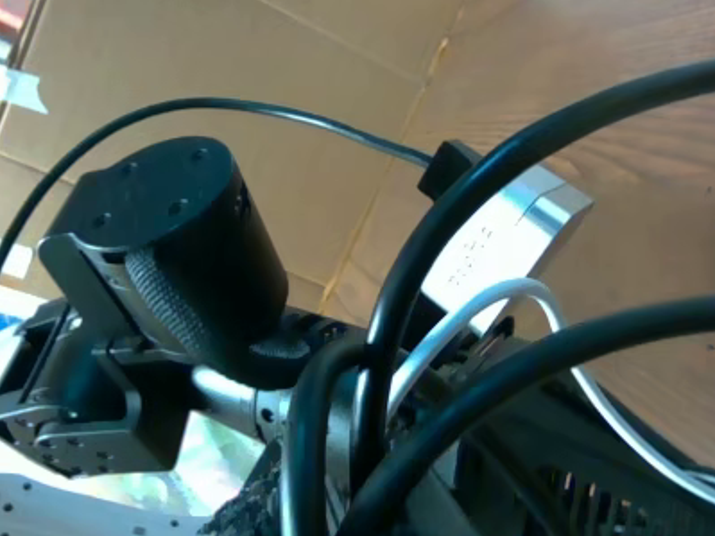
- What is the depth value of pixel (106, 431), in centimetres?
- Around 21.1 cm.
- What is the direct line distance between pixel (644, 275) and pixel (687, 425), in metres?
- About 0.108 m.
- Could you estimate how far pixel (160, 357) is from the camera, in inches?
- That's 8.1 in.
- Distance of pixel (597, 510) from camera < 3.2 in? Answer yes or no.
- no
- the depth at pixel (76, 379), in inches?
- The camera is 8.7 in from pixel (76, 379).
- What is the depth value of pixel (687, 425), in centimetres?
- Maybe 33.0 cm.
